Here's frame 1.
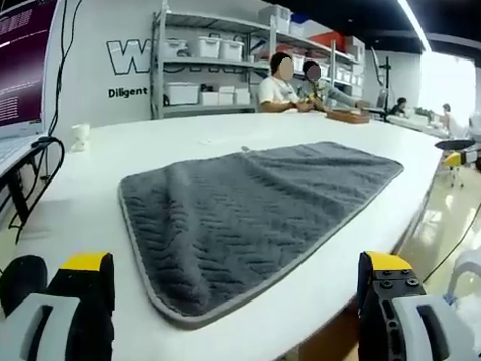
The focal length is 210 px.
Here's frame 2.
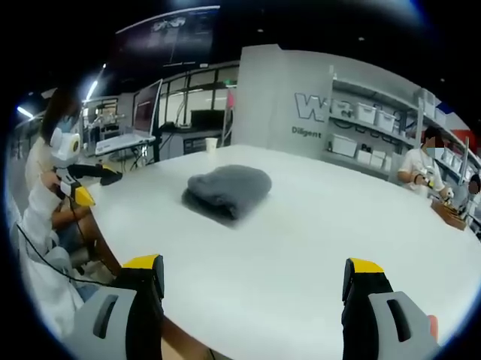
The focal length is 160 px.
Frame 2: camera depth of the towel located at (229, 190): 34.3 cm
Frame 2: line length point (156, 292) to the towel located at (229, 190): 28.2 cm
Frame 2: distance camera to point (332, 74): 152.8 cm
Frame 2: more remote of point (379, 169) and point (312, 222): point (379, 169)
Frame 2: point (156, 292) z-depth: 6.7 cm
